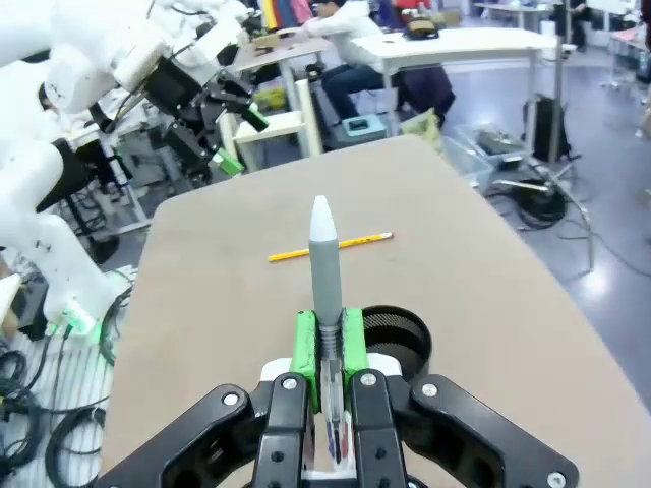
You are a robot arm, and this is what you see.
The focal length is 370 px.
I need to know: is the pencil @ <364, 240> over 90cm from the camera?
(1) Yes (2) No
2
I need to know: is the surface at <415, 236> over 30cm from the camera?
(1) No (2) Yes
2
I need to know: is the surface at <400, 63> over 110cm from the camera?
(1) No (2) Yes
2
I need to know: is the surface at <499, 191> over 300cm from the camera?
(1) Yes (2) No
2
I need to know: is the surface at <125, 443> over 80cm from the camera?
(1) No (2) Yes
1
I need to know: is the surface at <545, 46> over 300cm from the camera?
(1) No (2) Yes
1
